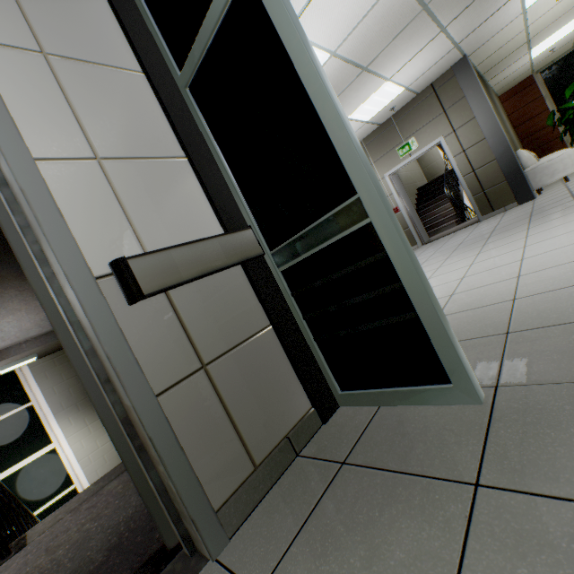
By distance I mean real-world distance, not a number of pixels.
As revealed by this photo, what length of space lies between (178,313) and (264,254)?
1.90ft

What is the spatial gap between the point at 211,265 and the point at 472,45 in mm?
7477

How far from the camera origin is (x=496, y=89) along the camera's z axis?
927 cm

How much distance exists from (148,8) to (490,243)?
170 inches

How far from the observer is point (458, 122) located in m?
6.34

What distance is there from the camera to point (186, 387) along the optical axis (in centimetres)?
117

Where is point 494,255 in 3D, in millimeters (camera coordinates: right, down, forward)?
(2316, -355, 3201)

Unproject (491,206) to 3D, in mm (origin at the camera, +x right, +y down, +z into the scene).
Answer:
(4611, -1806, 6457)

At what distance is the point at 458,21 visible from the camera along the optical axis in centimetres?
466

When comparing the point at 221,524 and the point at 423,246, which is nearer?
the point at 221,524

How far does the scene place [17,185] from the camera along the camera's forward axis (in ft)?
3.31

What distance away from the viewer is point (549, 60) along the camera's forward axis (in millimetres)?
9055

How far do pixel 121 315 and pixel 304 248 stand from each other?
859mm

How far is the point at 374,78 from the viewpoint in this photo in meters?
5.07

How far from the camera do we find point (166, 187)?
1401 mm

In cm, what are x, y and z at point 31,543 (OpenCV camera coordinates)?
(-167, 167, 187)

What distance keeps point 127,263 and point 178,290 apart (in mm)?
236

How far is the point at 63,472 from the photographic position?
5426 mm

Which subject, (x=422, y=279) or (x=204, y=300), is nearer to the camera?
(x=422, y=279)

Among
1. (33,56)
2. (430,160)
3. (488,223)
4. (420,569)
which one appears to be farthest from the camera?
(430,160)

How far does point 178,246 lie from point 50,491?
6.76 meters

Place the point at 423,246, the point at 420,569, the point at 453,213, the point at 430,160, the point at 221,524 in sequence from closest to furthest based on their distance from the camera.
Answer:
the point at 420,569, the point at 221,524, the point at 423,246, the point at 453,213, the point at 430,160
